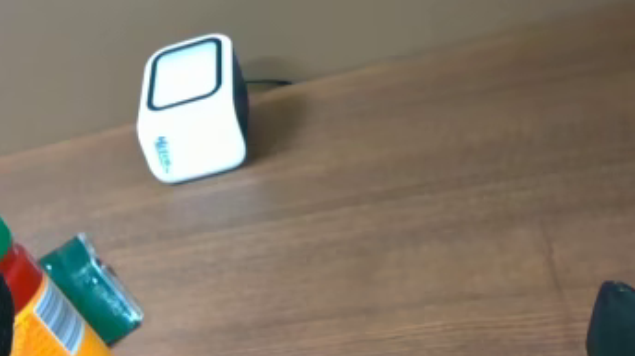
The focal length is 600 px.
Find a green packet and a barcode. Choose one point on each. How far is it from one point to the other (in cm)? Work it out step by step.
Green packet: pixel (82, 275), depth ~ 43.5 cm
Barcode: pixel (58, 314), depth ~ 25.1 cm
Difference across the image ~ 7.1 cm
Depth difference = 43.5 - 25.1 = 18.4 cm
Distance = sqrt(difference across the image**2 + depth difference**2) = sqrt(7.1**2 + 18.4**2) = 19.7 cm
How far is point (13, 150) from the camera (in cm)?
71.4
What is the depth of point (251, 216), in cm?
45.0
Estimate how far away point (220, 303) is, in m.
0.378
